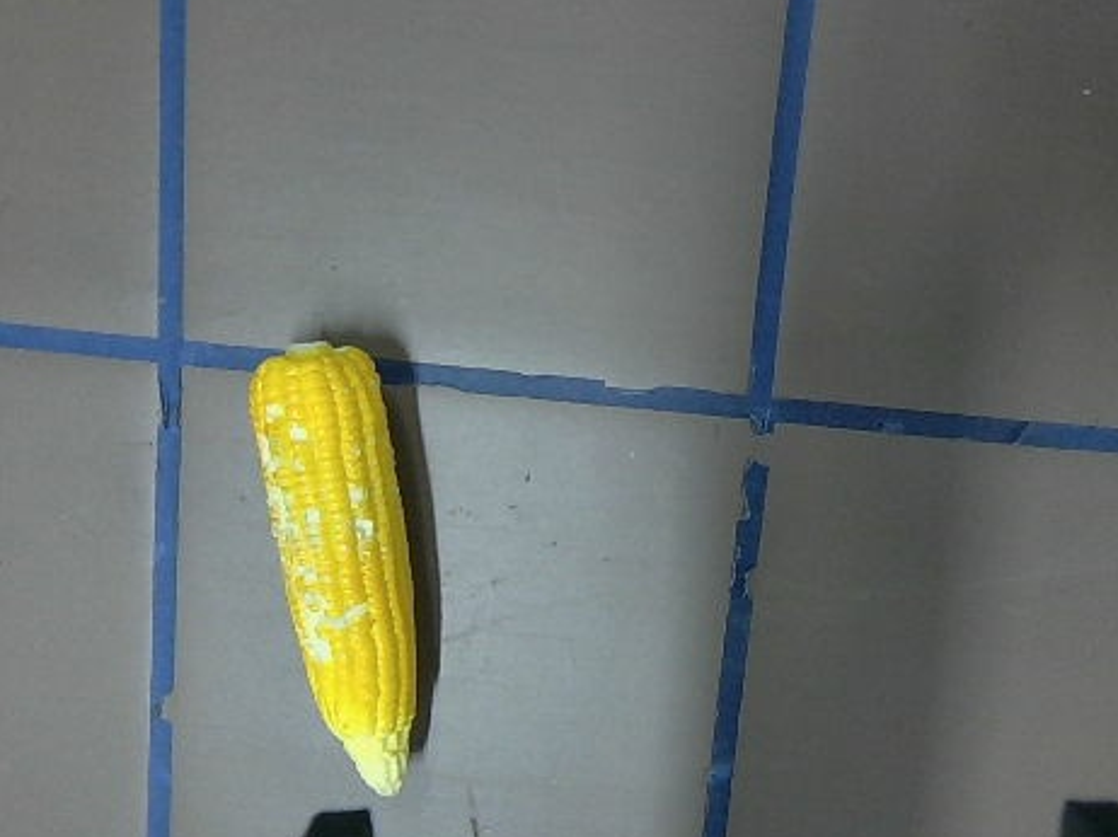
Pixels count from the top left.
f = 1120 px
| the corn width estimate | 5 centimeters |
| max dimension of the corn | 18 centimeters |
| the corn camera depth | 40 centimeters |
